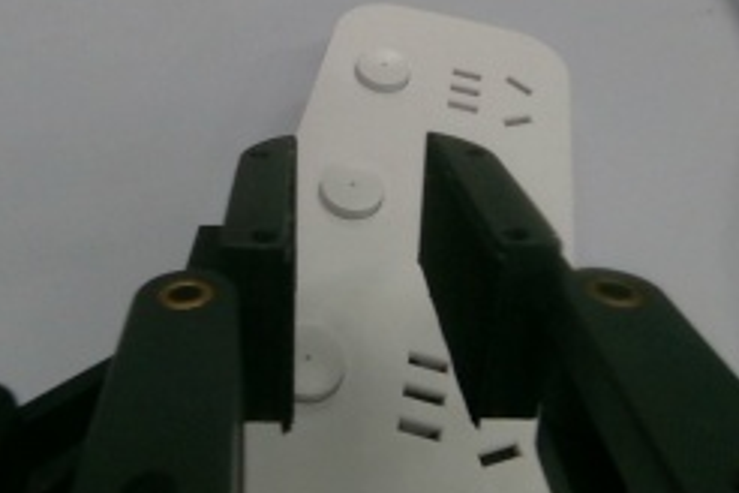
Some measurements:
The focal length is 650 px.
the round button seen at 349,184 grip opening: 14 millimetres
